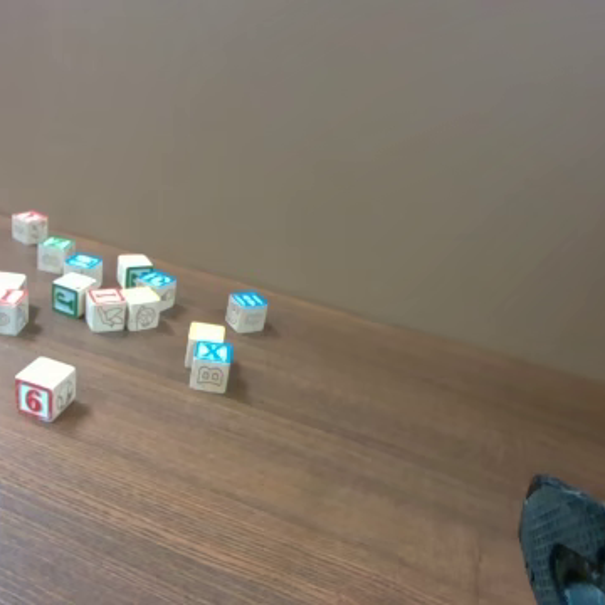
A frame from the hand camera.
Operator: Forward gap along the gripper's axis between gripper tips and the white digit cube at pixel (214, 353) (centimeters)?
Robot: Around 31.2 centimeters to go.
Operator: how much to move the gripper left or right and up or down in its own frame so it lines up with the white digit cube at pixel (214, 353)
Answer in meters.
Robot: Go 0.038 meters to the left and 0.151 meters down.
